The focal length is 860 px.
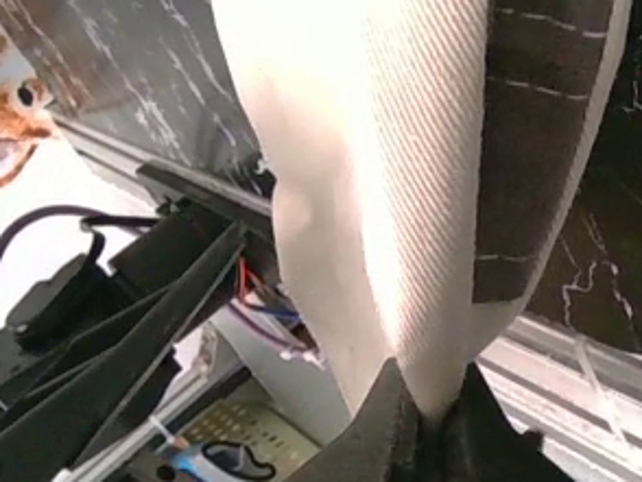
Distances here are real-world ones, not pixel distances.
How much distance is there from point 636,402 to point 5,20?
1.843ft

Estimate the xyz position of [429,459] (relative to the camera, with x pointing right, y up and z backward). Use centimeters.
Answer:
(1.3, -2.7, -10.4)

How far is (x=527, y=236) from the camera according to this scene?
0.123 meters

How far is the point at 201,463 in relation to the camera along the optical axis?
784 mm

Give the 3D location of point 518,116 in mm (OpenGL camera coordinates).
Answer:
(26, 17, -112)

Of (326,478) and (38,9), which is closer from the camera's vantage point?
(326,478)

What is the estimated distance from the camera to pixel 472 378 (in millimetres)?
126

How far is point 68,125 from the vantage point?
2.464 ft

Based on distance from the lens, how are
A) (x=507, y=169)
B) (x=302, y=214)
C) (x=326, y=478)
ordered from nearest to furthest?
(x=326, y=478) → (x=507, y=169) → (x=302, y=214)

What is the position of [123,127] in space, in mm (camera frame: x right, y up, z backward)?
(-128, 75, -593)

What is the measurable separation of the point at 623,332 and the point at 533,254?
0.125 meters

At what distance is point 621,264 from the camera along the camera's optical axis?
213 mm

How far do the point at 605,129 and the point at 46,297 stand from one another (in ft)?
1.171

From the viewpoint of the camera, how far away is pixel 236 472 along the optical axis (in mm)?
779

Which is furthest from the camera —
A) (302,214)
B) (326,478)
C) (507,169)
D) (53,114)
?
(53,114)

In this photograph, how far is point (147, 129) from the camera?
540 mm

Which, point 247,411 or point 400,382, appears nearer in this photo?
point 400,382

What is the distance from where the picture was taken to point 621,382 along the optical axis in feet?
0.841

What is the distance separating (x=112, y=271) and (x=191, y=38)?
181 millimetres

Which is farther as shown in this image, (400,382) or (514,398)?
(514,398)

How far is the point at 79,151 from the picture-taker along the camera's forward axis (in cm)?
78.7

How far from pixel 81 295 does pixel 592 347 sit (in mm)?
301
